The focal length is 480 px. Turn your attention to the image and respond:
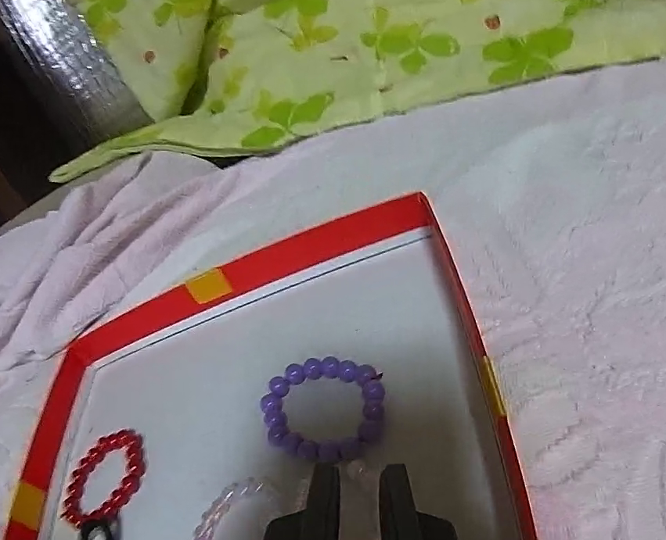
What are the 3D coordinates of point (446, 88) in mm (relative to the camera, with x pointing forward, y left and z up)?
(432, -106, 178)

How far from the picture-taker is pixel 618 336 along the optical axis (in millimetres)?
178

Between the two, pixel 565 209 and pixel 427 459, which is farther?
pixel 565 209

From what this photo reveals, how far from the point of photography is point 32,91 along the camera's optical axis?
2.634 feet

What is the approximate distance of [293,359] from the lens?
23.5 centimetres

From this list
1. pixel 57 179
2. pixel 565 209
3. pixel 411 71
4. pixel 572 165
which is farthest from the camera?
pixel 57 179

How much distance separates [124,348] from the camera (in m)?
0.309

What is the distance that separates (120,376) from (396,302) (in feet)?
0.624

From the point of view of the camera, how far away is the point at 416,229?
0.262 m

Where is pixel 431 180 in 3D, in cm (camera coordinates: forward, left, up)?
(32.4, -6.7, 6.3)

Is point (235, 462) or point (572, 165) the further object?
point (572, 165)

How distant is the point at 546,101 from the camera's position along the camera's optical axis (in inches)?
14.15

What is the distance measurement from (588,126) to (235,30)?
1.681 ft

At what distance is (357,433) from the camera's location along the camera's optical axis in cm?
18.6

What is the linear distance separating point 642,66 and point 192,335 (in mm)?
454

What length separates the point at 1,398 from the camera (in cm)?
41.1

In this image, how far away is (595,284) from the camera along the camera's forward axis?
0.202 m

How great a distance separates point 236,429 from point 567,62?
1.355ft

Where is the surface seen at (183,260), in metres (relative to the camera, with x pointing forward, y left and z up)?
(0.409, 0.131, 0.011)

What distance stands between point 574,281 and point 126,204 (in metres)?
0.405

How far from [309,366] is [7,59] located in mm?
974

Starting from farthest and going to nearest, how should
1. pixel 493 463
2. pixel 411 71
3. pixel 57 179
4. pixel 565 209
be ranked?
pixel 57 179 > pixel 411 71 > pixel 565 209 > pixel 493 463

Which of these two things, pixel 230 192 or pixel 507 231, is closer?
pixel 507 231
